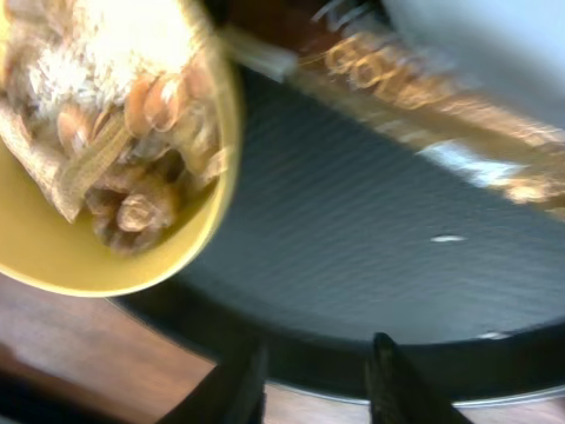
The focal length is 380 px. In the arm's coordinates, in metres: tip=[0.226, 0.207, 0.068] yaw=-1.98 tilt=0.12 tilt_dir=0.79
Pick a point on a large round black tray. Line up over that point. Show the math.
Large round black tray: at (527, 312)
Going straight down, the gripper lands at: (334, 226)
Error right in the picture ≈ 0.087 m
Error up in the picture ≈ -0.037 m
Picture right, in the arm's axes = (cos(yaw), sin(yaw)) = (cos(-1.98), sin(-1.98)) = (-0.398, -0.917)
Picture up, in the arm's axes = (-sin(yaw), cos(yaw)) = (0.917, -0.398)
Move = error right × picture right + error up × picture up = 0.087 × (-0.398, -0.917) + (-0.037) × (0.917, -0.398) = (-0.069, -0.065) m
Target = tip + move = (0.226, 0.207) + (-0.069, -0.065) = (0.157, 0.142) m
Distance to move = √((-0.069)² + (-0.065)²) = 0.095 m
Lined up already (within 0.02 m)? 0.095 ≥ 0.02, so no
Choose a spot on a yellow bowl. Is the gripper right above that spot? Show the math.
Yellow bowl: at (0, 219)
Going straight down, the gripper lands at: (334, 226)
Error right in the picture ≈ -0.119 m
Error up in the picture ≈ 0.013 m
Picture right, in the arm's axes = (cos(yaw), sin(yaw)) = (cos(-1.98), sin(-1.98)) = (-0.398, -0.917)
Picture up, in the arm's axes = (-sin(yaw), cos(yaw)) = (0.917, -0.398)
Move = error right × picture right + error up × picture up = -0.119 × (-0.398, -0.917) + 0.013 × (0.917, -0.398) = (0.059, 0.104) m
Target = tip + move = (0.226, 0.207) + (0.059, 0.104) = (0.285, 0.311) m
Distance to move = √(0.059² + 0.104²) = 0.120 m
Lined up (within 0.02 m)? 0.120 ≥ 0.02, so no
